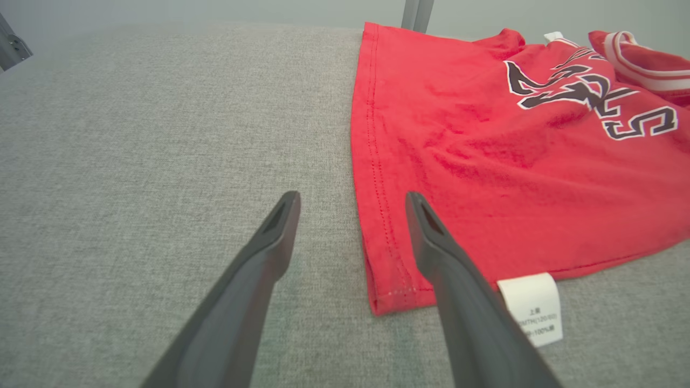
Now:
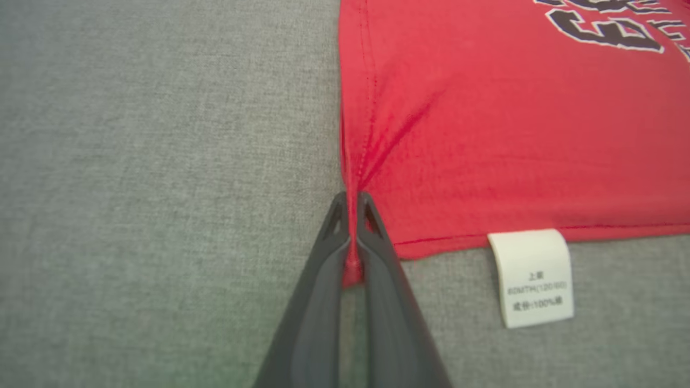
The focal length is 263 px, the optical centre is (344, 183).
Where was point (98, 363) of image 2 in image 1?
out of view
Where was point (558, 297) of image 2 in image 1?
moved
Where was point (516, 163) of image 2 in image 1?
hidden
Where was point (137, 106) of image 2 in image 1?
[127, 202]
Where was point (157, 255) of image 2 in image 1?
[136, 331]
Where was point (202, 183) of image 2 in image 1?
[176, 268]
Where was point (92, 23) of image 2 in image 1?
[94, 125]
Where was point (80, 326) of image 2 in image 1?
out of view
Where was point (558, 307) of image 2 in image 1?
moved
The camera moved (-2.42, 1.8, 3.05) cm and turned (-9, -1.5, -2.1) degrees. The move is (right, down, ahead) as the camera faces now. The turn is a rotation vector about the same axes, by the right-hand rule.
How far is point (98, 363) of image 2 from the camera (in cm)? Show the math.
Same point in image 1: out of view, so can't triangulate
Depth by eye ≈ 7.4 cm
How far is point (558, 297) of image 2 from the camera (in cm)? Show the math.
Same point in image 1: it moved, so can't triangulate
Depth by eye ≈ 8.7 cm
